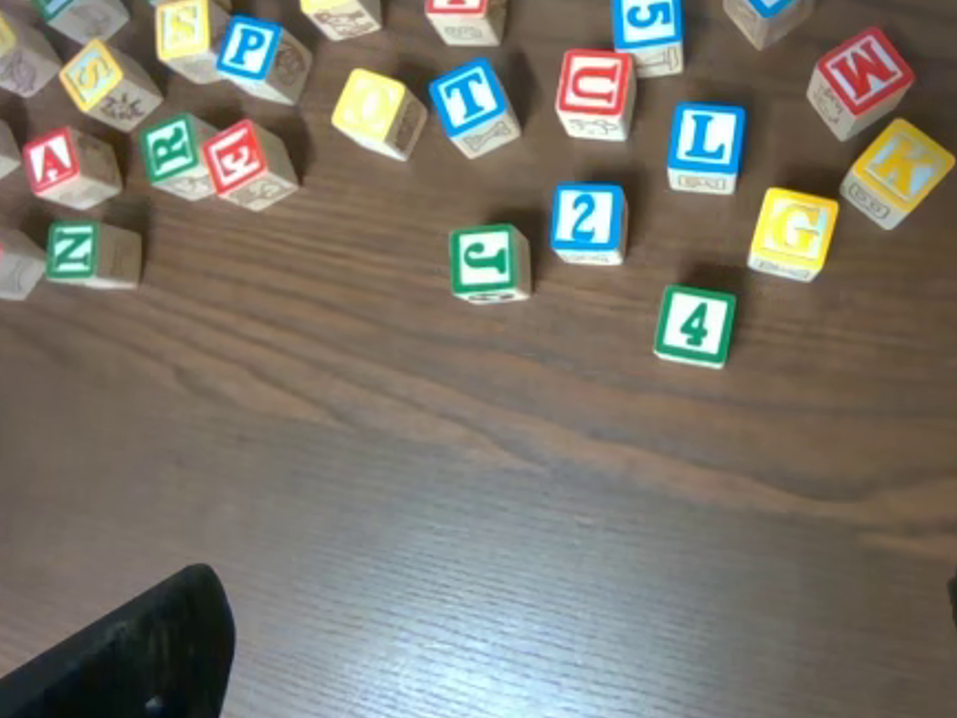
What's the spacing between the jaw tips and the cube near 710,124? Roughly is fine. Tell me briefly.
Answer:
The cube near 710,124 lies roughly 0.26 meters from the fingertips.
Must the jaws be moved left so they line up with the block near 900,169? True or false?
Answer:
false
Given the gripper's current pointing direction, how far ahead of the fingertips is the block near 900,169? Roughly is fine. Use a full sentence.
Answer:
Only counting the approach direction, the block near 900,169 is forward of the fingertip plane by 0.23 meters.
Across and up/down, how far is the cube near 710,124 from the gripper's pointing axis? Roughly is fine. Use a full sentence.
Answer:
The gripper should go 0.06 meters to the right and 0.03 meters up.
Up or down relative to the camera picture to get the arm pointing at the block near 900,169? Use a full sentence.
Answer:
To aim directly at the block near 900,169, the end effector must shift, in its own camera frame, up.
